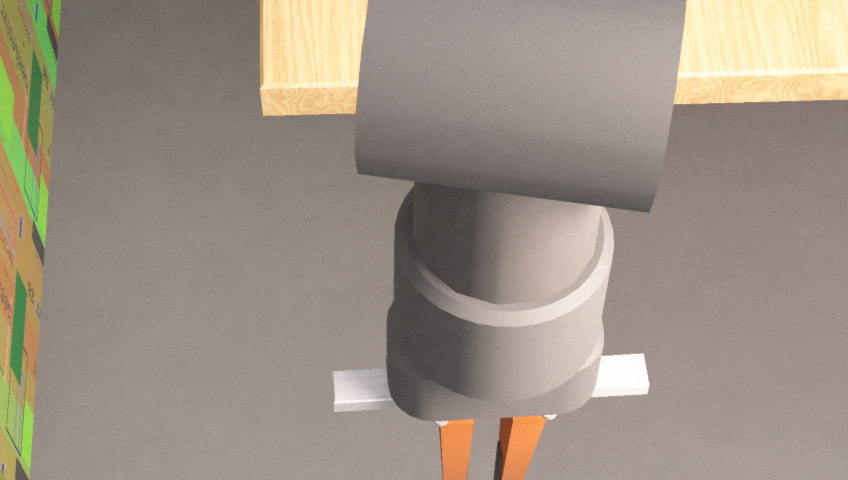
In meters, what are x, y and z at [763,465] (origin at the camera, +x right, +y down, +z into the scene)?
(0.286, 0.190, 1.471)

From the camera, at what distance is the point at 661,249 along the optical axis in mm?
1567

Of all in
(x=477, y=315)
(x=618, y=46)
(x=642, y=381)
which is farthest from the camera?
(x=642, y=381)

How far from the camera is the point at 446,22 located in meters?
0.402

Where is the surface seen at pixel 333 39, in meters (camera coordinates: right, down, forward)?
(-0.048, -0.106, 0.919)

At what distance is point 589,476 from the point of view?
146.4 centimetres

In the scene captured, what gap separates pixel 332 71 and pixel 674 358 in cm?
68.9

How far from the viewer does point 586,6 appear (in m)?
0.402

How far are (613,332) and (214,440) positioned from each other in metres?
0.358

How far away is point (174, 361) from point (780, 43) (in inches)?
29.17

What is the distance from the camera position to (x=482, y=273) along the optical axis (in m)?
0.466

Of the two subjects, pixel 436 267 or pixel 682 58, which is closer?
pixel 436 267

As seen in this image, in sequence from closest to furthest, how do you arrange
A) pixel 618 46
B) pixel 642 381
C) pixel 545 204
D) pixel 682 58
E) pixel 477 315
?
pixel 618 46 < pixel 545 204 < pixel 477 315 < pixel 642 381 < pixel 682 58

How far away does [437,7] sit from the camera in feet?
1.321

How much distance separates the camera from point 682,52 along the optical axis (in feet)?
3.016

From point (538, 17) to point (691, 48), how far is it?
0.534 m

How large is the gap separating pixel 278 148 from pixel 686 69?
2.451 ft

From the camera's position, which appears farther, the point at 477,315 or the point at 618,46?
the point at 477,315

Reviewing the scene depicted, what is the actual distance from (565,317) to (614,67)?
100 millimetres

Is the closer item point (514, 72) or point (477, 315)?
point (514, 72)

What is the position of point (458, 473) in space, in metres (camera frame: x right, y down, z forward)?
(0.012, 0.078, 0.585)

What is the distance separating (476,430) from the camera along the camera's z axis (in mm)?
1482

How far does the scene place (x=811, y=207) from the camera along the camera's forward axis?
1.590m
